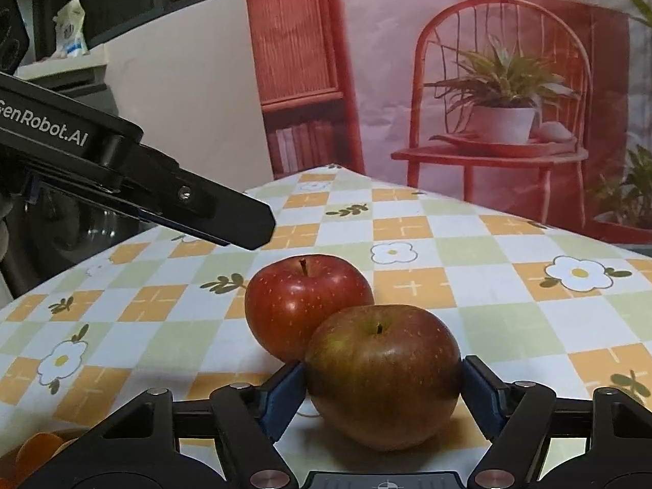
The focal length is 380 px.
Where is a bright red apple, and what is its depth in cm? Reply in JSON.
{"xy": [291, 295], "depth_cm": 18.4}
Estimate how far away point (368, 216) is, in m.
0.409
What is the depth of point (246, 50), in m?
0.935
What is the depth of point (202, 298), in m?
0.289
